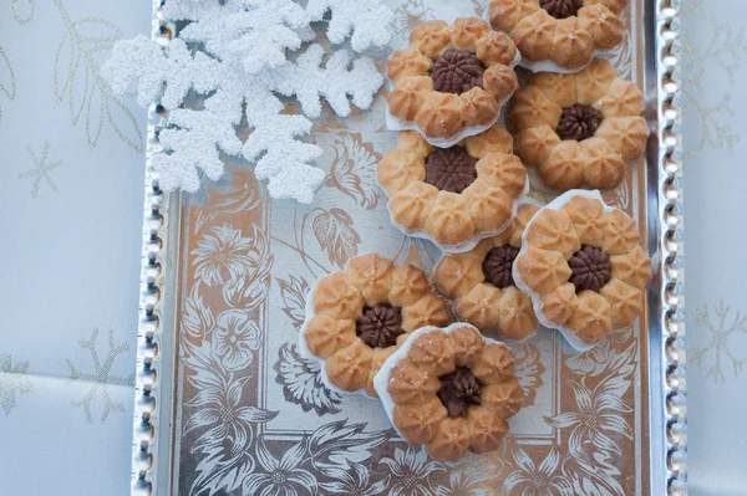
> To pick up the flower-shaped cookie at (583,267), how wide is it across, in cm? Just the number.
5.5
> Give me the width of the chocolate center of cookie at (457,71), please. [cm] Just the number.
2.0
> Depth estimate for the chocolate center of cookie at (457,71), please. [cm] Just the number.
41.6
